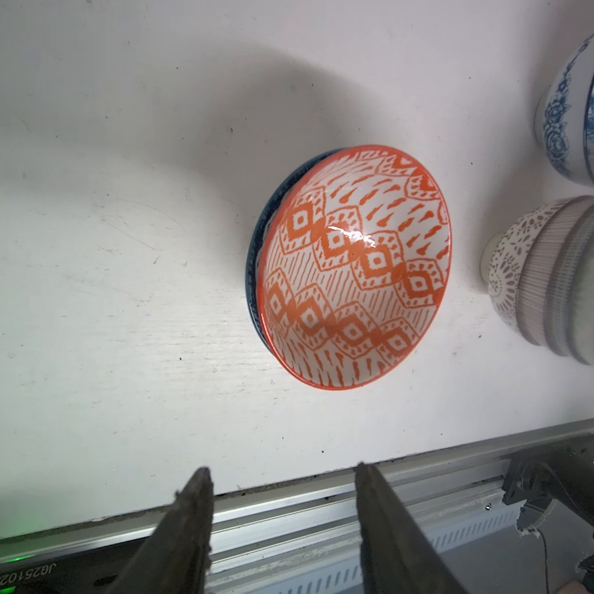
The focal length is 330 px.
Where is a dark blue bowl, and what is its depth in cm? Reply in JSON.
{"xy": [256, 246], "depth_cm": 15.4}
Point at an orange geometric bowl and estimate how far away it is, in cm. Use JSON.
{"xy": [355, 268], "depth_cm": 22.3}
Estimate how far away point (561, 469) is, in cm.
43.0
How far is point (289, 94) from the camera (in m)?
0.200
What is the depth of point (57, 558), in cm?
21.5
